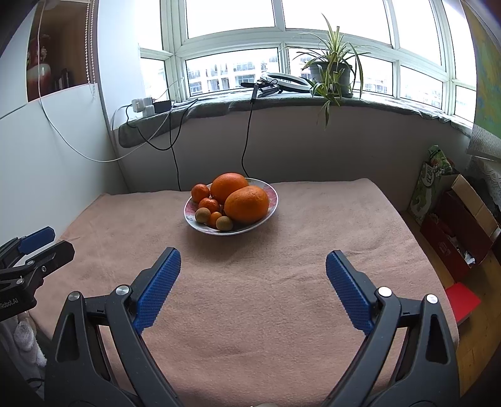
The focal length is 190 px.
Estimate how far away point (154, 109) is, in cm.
53.8
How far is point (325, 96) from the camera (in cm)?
38.7
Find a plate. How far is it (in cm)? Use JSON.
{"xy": [190, 208], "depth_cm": 36.1}
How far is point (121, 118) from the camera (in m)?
0.565
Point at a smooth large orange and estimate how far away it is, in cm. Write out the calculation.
Location: (246, 205)
Opposite edges: (228, 216), (266, 194)
Size in the image = √((266 − 228)² + (216 − 194)²) = 44 px
True size ≈ 7.0 cm
Distance from the camera = focal length × true size ÷ size in the image = 190 × 7.0 ÷ 44 = 30.2 cm
